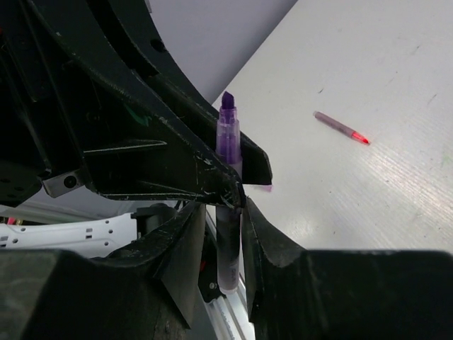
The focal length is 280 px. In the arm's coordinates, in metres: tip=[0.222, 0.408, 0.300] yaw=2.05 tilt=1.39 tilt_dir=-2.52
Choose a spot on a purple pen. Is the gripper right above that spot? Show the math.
Purple pen: pixel (228, 131)
Where the gripper would land: (222, 202)
Offset right in the image ≈ 0.036 m
Offset up in the image ≈ 0.012 m
Image right, in the arm's axes = (cos(yaw), sin(yaw)) = (cos(2.05), sin(2.05)) = (-0.461, 0.887)
Image up, in the arm's axes = (-sin(yaw), cos(yaw)) = (-0.887, -0.461)
Move = offset right × image right + offset up × image up = 0.036 × (-0.461, 0.887) + 0.012 × (-0.887, -0.461) = (-0.027, 0.026) m
Goal = tip + move = (0.222, 0.408) + (-0.027, 0.026) = (0.195, 0.434) m
Length of the move = √((-0.027)² + 0.026²) = 0.037 m
Lined up (within 0.02 m)? 0.037 ≥ 0.02, so no
